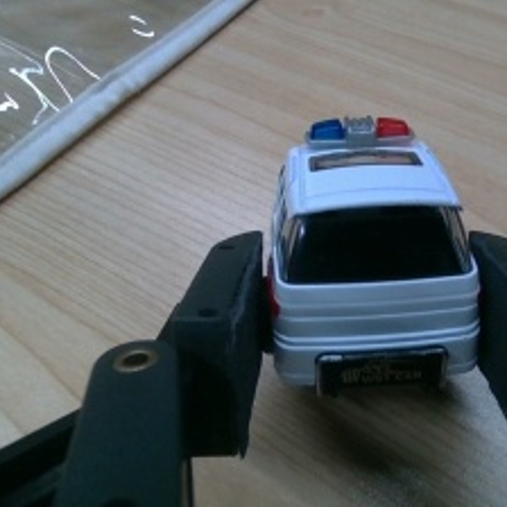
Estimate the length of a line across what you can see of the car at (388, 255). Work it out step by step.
Actual span ≈ 3.3 cm
Edges: (270, 255), (469, 255)
Apparent span = 469 - 270 = 199 px
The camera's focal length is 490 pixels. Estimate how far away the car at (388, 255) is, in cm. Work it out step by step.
Distance from the camera = focal length · actual span / apparent span = 490 · 3.3 / 199 = 8.1 cm
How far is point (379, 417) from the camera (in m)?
0.112
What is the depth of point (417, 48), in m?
0.196
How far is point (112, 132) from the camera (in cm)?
17.0
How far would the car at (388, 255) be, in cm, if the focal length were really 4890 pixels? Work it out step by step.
Distance from the camera = focal length · actual span / apparent span = 4890 · 3.3 / 199 = 81.1 cm
